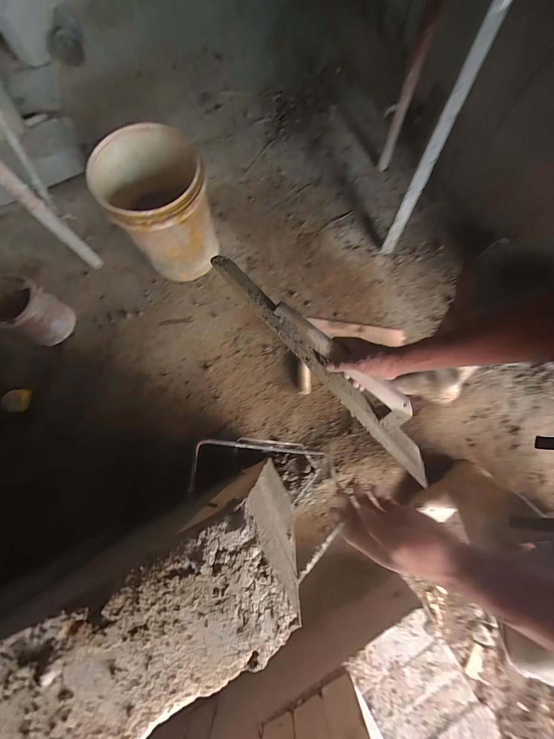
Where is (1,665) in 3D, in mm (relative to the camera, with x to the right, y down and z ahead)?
(-255, 274, 271)

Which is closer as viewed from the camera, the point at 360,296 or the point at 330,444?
the point at 330,444

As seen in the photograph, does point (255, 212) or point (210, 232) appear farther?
point (255, 212)

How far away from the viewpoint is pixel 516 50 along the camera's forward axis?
710mm

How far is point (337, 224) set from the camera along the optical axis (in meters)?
1.142

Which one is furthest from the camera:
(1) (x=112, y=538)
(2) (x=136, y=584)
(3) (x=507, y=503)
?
(1) (x=112, y=538)

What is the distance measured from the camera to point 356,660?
2.196ft

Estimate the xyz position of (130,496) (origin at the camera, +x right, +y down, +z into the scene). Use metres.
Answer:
(-0.438, 0.377, 0.871)

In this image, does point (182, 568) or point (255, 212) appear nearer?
point (182, 568)

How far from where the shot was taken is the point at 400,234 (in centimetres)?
106.6

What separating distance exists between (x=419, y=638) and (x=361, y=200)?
1.368 metres

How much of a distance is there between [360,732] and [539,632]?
18.68 inches

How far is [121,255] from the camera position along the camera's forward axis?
1120mm

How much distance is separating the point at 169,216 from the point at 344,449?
0.848 metres

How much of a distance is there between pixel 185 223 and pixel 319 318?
0.528 metres

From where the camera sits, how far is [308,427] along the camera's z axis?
0.973 meters

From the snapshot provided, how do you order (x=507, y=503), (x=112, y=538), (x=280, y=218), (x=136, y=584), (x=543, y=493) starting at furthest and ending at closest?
(x=280, y=218), (x=543, y=493), (x=112, y=538), (x=507, y=503), (x=136, y=584)

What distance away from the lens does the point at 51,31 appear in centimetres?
128.7

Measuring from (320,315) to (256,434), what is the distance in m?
0.480

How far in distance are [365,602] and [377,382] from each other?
743 mm

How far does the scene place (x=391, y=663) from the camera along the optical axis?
66.8 cm

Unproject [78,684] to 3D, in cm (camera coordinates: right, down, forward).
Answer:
(-18.1, 28.8, 26.7)

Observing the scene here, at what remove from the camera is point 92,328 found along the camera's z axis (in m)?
1.077
